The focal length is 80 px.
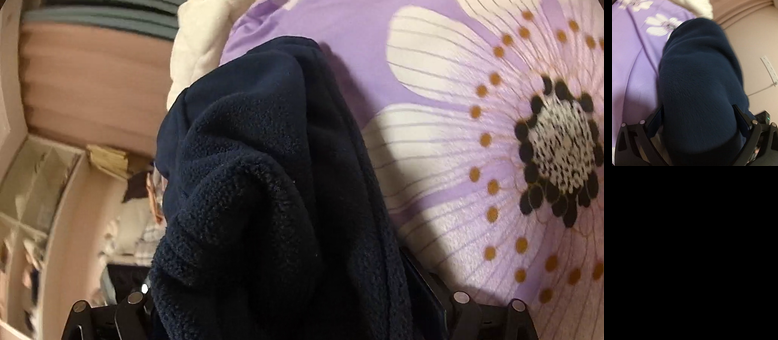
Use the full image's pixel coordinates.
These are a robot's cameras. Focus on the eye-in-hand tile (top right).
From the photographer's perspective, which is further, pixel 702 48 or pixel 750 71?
pixel 750 71

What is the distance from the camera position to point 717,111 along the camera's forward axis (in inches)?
2.78

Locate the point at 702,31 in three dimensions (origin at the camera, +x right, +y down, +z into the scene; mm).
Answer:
(12, -88, 113)

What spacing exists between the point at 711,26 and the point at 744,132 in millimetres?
163

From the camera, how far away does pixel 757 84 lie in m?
0.71

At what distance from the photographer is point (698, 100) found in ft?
0.25

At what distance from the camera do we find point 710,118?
0.07 metres

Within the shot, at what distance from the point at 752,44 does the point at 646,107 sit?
1290 millimetres

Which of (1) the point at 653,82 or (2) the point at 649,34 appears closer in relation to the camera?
(1) the point at 653,82

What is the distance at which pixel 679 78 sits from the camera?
0.287ft

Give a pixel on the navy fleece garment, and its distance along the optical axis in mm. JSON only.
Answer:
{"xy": [699, 79], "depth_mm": 83}

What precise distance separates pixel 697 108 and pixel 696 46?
8.2 cm

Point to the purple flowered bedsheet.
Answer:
[622, 64]

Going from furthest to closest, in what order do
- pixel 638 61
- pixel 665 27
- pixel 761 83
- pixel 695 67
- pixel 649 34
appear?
1. pixel 761 83
2. pixel 665 27
3. pixel 649 34
4. pixel 638 61
5. pixel 695 67

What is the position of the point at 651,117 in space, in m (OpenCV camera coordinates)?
(-0.049, 0.038, 0.072)

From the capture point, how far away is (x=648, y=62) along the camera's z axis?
0.422 ft

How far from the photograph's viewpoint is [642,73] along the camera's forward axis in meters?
0.11

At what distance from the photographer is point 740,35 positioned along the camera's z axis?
0.97 meters

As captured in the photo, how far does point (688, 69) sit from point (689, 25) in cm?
11.1
